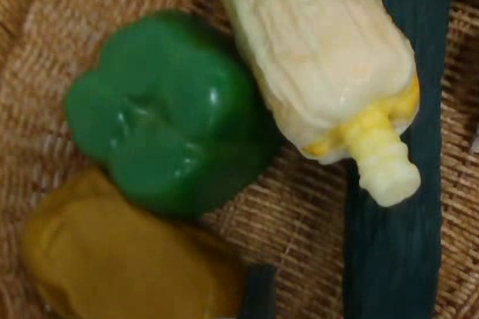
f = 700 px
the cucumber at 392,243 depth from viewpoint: 24.3 cm
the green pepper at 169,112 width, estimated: 7.6 cm
